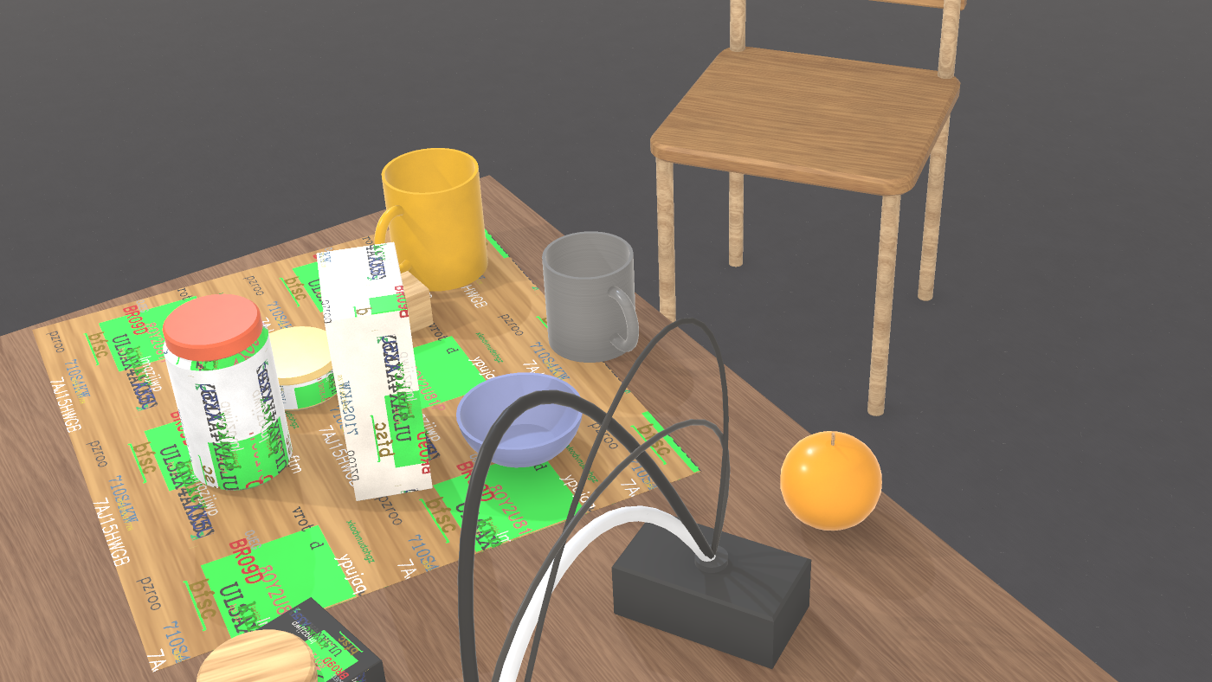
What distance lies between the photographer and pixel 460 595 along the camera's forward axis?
0.81m

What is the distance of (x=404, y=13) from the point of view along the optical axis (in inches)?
163.96

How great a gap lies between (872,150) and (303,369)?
137.7 cm

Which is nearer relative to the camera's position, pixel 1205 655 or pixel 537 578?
pixel 537 578

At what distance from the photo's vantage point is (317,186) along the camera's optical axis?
337.8cm

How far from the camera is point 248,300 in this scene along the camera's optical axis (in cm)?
118.3

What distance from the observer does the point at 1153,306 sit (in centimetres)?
285.7

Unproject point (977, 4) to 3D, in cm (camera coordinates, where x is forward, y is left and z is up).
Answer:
(405.0, -98.7, 89.2)

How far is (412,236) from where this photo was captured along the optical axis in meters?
1.42

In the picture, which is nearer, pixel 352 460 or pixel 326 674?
pixel 326 674

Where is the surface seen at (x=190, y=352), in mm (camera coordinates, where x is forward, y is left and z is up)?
(1138, 309, -9)

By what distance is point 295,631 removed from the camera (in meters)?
1.05

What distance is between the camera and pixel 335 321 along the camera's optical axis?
1.10m

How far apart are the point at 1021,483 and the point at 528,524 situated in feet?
4.87

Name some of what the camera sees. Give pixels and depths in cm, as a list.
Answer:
- mug (435, 220): 140.3 cm
- jar (227, 391): 115.6 cm

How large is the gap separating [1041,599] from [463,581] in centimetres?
162.6

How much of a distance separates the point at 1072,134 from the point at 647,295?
3.734ft

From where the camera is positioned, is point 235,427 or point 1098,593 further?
point 1098,593
